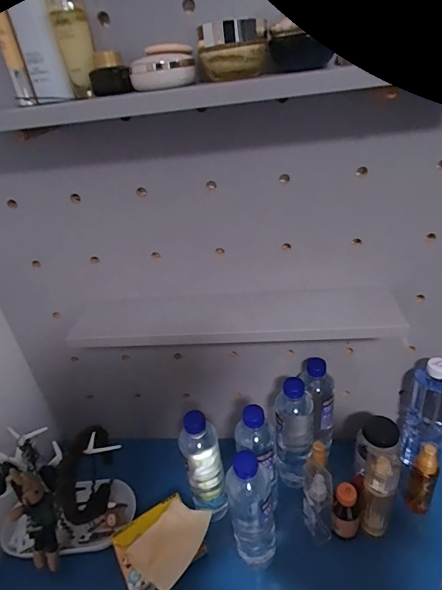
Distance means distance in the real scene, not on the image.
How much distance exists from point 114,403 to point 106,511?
20.0cm

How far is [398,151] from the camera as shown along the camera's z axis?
0.48m

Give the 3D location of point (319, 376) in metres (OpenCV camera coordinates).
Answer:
(0.164, 0.136, 0.626)

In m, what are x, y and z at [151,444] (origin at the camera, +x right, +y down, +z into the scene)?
(-0.151, 0.324, 0.813)

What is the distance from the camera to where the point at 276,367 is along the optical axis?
2.256ft

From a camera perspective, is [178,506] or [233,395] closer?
[178,506]

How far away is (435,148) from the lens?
0.48 metres

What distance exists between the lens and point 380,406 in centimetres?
71.9

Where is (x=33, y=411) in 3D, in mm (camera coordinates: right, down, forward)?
(-408, 252, 816)

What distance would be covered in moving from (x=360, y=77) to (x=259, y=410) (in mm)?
444

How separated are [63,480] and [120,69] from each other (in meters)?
0.55

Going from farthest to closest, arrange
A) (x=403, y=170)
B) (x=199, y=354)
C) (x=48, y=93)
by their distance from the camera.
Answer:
(x=199, y=354) > (x=403, y=170) > (x=48, y=93)

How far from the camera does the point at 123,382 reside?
76.3cm

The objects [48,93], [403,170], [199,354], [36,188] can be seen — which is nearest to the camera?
[48,93]

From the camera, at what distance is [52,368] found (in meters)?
0.76

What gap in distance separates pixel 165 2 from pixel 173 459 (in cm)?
76.4

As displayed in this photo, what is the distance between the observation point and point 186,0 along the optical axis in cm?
41.5

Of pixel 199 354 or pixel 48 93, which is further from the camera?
pixel 199 354

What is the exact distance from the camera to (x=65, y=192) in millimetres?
601

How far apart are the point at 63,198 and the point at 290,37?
0.41 m

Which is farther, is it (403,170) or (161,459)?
(161,459)

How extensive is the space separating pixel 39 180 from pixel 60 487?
1.509ft

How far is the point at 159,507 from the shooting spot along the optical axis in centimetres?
63.2
